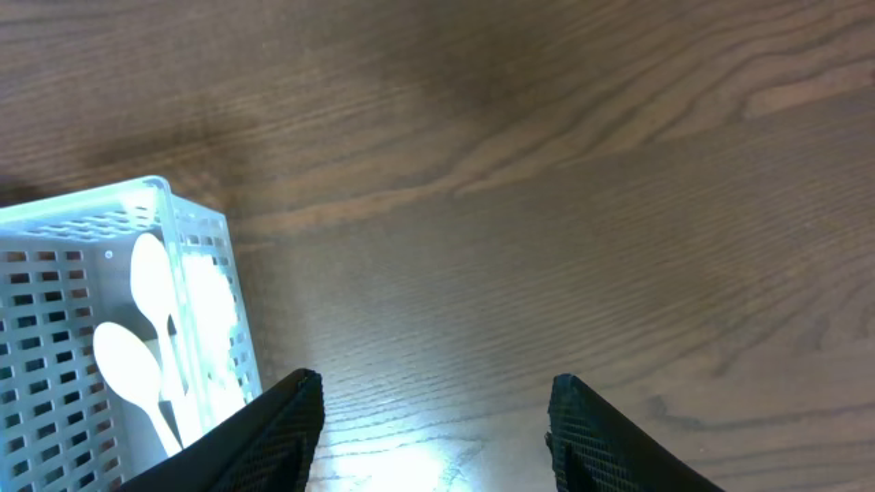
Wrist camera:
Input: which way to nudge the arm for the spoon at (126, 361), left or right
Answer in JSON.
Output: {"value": "left"}
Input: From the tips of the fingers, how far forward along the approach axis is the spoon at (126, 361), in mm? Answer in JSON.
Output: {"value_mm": 169}
